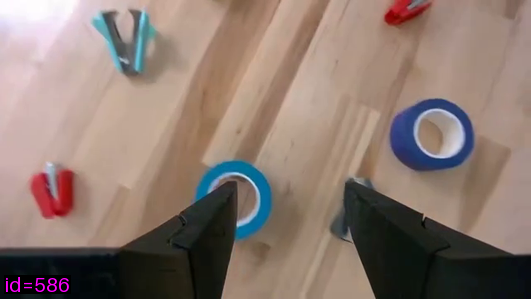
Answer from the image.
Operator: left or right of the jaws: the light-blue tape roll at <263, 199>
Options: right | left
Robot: left
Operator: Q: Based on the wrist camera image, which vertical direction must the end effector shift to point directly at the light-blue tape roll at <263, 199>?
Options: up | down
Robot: down
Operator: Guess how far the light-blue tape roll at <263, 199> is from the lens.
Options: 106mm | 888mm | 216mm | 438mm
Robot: 216mm
